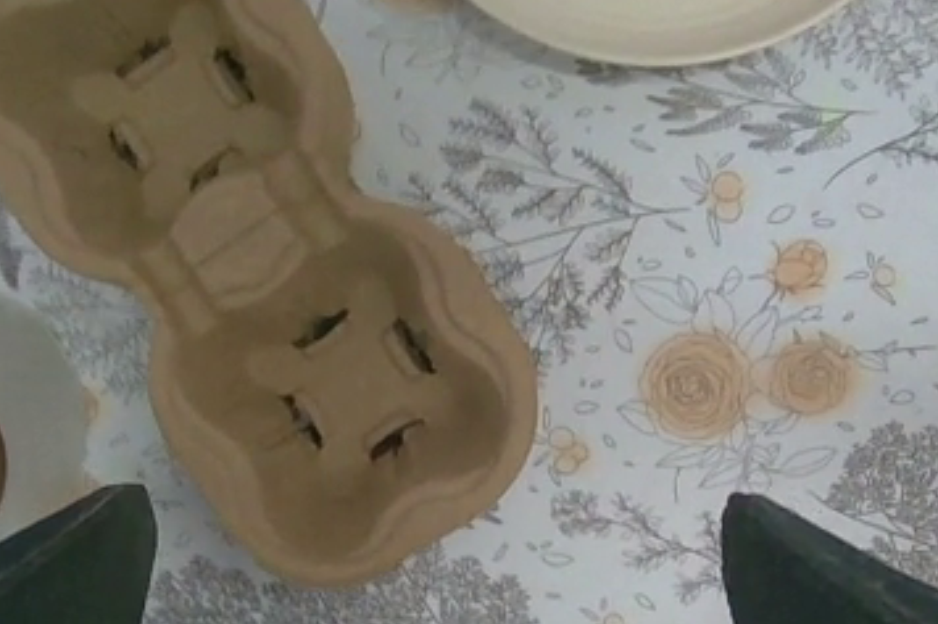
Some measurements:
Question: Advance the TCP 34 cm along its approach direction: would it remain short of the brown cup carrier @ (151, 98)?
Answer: no

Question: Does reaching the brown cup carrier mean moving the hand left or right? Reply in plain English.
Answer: Confirmed: left.

